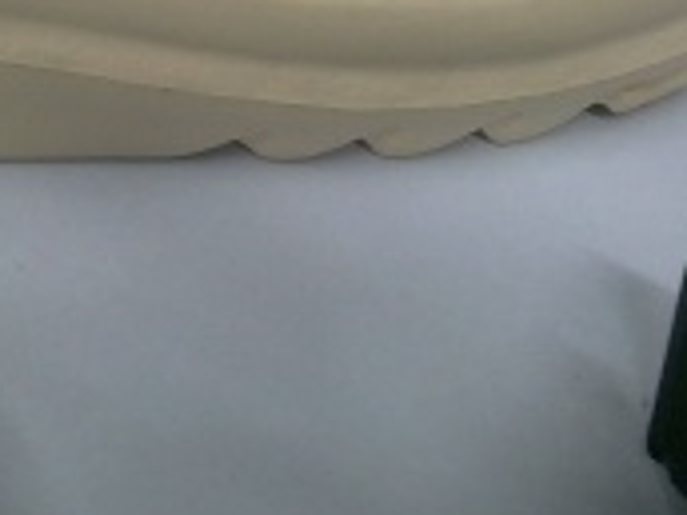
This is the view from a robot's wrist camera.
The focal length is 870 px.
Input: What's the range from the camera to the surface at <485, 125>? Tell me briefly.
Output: The z-distance from the camera to the surface at <485, 125> is 12.7 centimeters.
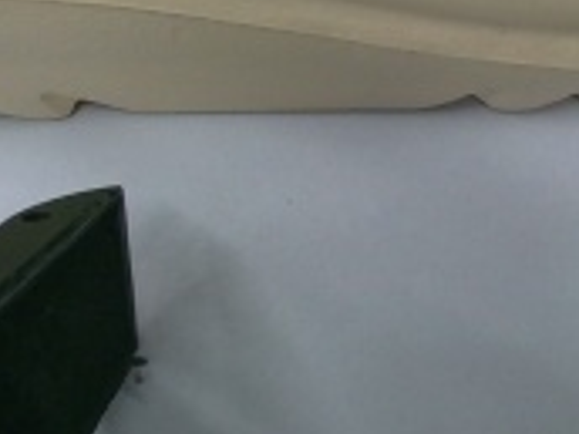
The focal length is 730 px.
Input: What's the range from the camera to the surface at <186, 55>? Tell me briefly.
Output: The z-distance from the camera to the surface at <186, 55> is 11.1 centimeters.
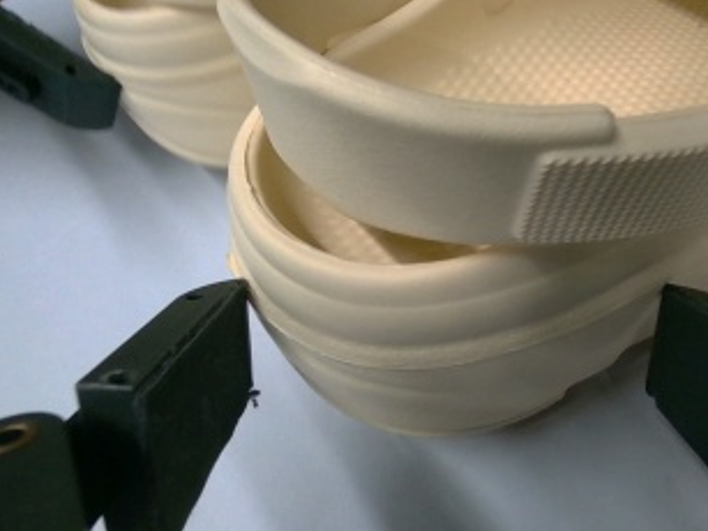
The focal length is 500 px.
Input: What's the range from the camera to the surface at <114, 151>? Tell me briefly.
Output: The z-distance from the camera to the surface at <114, 151> is 21.7 centimeters.
